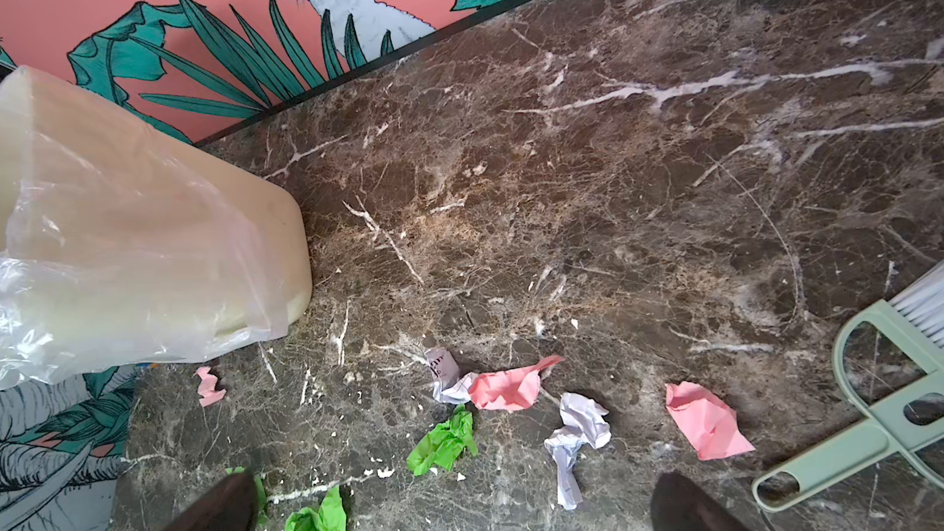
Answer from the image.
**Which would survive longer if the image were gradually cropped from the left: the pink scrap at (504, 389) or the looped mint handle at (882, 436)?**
the looped mint handle

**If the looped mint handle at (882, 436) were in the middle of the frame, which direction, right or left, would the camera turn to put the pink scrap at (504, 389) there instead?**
left

